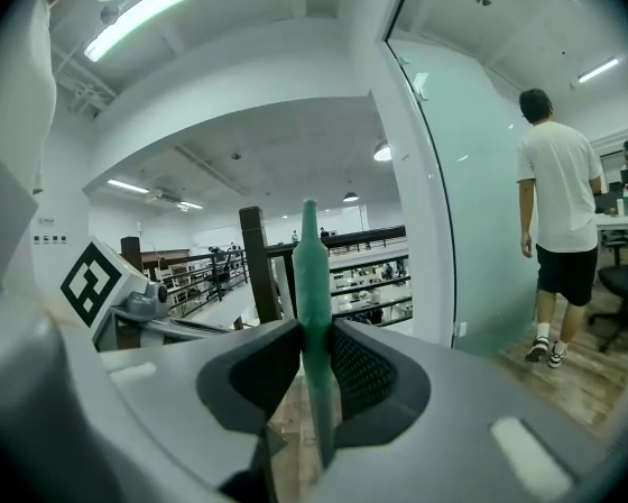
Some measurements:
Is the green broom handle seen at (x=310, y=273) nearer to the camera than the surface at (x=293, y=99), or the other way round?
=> the green broom handle seen at (x=310, y=273)
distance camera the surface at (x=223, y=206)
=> approx. 585.0 centimeters
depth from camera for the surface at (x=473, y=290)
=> approx. 74.4 centimeters
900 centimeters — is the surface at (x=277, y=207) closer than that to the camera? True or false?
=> true
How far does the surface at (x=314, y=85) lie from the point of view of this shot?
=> approx. 112.3 centimeters
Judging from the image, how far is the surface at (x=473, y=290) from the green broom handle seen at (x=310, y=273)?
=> approx. 113.8 centimeters
